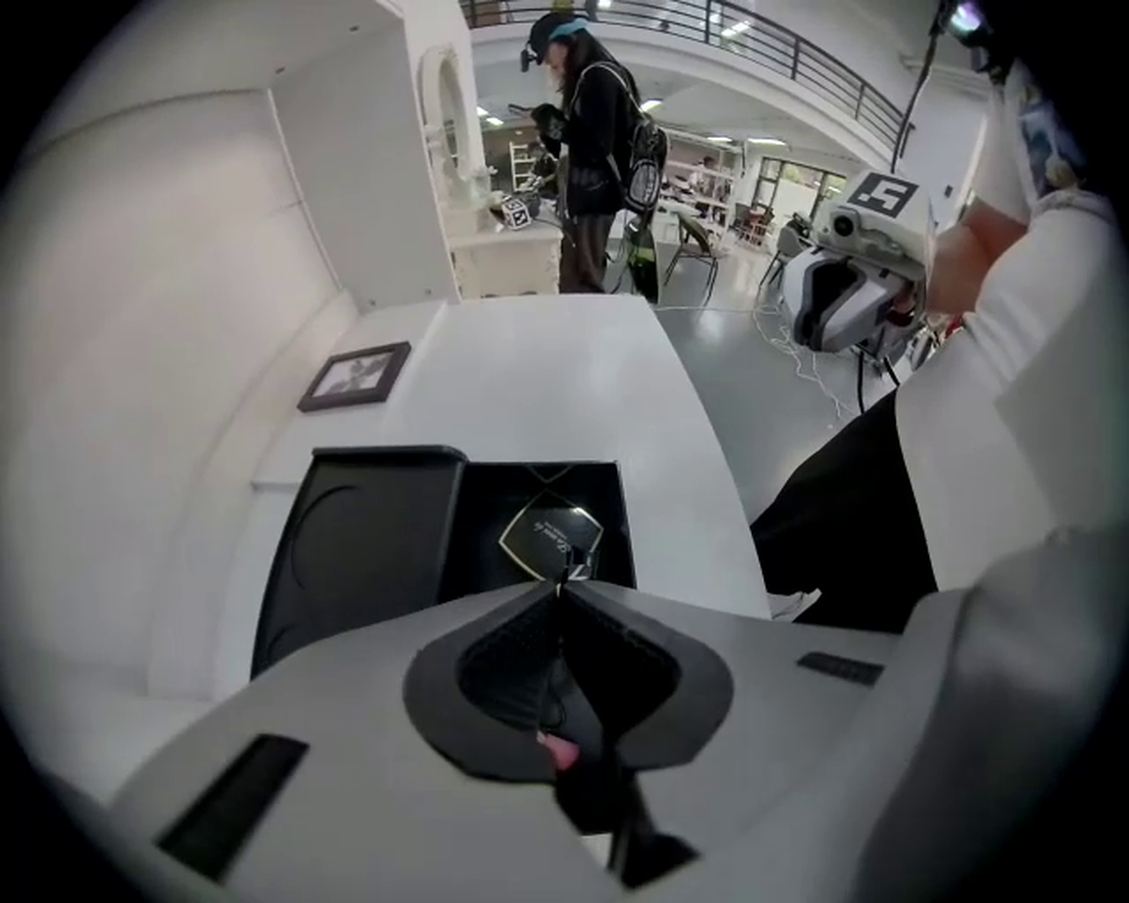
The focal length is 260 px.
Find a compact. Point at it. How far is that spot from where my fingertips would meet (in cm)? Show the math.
Where the fingertips would meet: pixel (578, 572), depth: about 11.0 cm
Compact: pixel (551, 538), depth: about 19.8 cm
Forward = object depth - fingertip depth = 19.8 - 11.0 = 8.8 cm
Right of the fingertips: about -1.5 cm
Down from the fingertips: about 1.5 cm
Distance = sqrt(forward^2 + right^2 + down^2) = sqrt(8.8^2 + (-1.5)^2 + 1.5^2) = 9.1 cm
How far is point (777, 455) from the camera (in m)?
1.23
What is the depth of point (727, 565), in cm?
20.3
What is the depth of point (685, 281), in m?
2.43
